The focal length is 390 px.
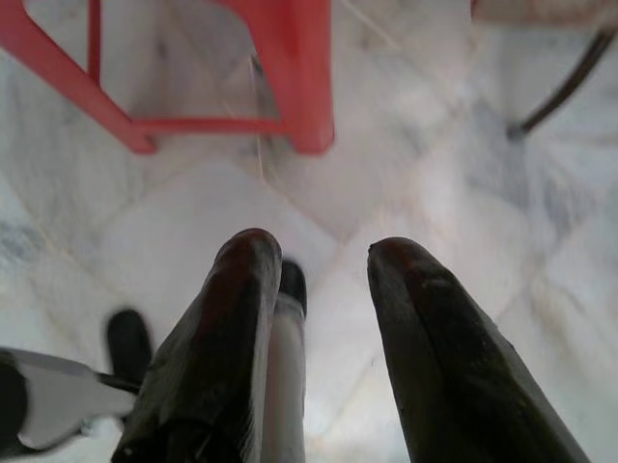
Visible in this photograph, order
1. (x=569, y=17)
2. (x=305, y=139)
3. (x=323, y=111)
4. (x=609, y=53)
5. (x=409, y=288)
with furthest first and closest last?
1. (x=609, y=53)
2. (x=305, y=139)
3. (x=323, y=111)
4. (x=569, y=17)
5. (x=409, y=288)

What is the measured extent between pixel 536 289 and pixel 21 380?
71.1 centimetres

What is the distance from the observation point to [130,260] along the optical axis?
654mm

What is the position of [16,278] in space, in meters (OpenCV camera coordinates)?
(-0.484, 0.089, 0.656)

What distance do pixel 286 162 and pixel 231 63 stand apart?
0.616 feet

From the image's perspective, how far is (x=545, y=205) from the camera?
65.3 cm

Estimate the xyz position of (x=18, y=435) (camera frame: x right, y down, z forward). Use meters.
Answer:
(-0.235, 0.173, 0.322)

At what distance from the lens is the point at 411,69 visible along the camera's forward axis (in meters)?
0.649

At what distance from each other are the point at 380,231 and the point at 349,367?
9.26 inches

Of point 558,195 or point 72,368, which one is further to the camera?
point 558,195

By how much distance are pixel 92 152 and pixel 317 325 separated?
47.3cm

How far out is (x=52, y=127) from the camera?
0.652 m

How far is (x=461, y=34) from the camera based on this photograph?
648 millimetres

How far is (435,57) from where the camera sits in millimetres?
649

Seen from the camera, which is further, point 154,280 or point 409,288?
point 154,280

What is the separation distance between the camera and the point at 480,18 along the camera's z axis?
37.4cm

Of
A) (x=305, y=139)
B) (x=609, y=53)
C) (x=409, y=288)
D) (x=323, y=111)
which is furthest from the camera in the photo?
(x=609, y=53)

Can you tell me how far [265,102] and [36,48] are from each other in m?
0.358

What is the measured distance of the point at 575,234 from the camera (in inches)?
25.76

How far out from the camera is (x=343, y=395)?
0.651 meters

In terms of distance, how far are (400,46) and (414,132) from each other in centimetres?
14.5

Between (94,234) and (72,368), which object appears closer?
(72,368)

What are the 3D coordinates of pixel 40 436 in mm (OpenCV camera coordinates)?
(-227, 181, 335)
